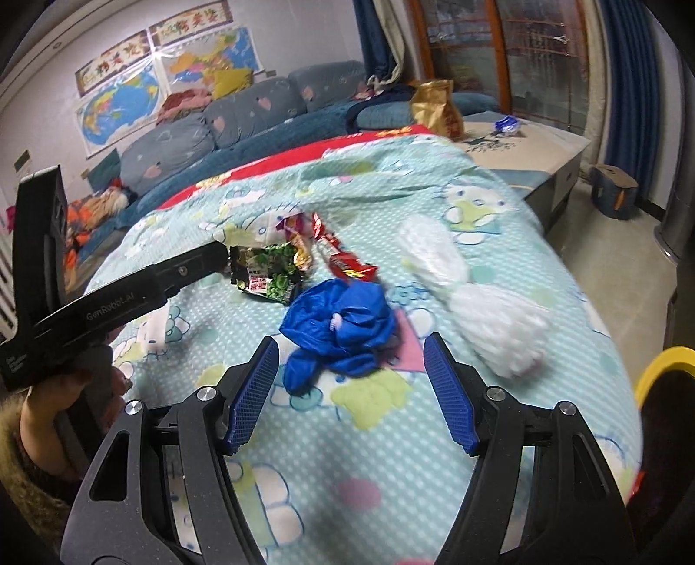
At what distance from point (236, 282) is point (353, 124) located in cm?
203.1

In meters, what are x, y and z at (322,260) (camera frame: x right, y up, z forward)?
(-0.024, 0.015, 0.252)

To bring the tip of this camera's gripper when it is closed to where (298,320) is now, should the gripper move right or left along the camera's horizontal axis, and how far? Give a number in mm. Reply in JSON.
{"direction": "left", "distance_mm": 34}

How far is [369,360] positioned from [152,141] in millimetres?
2689

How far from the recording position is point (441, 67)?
1927 millimetres

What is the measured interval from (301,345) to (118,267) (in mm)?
500

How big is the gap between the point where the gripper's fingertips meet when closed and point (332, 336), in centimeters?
3.8

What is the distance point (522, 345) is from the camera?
0.106 m

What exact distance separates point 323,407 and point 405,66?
2.847 m

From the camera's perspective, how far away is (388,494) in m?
0.099

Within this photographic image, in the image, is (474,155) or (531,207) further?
(474,155)

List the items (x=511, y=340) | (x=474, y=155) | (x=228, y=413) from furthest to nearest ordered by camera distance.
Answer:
(x=474, y=155) → (x=511, y=340) → (x=228, y=413)

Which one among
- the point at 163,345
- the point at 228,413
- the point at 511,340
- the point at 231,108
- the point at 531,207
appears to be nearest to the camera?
the point at 228,413

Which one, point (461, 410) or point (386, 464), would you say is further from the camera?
point (386, 464)

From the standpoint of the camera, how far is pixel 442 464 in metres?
0.104

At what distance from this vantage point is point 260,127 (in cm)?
214.7

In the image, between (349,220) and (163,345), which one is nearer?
(163,345)

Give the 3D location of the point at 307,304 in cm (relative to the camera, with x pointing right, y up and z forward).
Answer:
(-2.7, -1.9, 18.2)

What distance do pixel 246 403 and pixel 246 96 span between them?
277.3 centimetres

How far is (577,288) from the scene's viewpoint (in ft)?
0.539

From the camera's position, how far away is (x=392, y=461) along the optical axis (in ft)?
0.369

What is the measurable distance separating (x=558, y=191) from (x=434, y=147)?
81.6 centimetres

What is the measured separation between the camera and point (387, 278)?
0.683 ft

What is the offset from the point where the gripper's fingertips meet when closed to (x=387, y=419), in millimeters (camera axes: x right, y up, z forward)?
(21, -42, 2)

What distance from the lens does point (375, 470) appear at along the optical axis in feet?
0.362

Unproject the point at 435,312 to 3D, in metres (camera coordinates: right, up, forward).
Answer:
(0.059, -0.024, 0.172)

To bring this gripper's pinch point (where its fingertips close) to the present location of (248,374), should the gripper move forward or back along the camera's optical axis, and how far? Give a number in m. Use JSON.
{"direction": "back", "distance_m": 0.046}
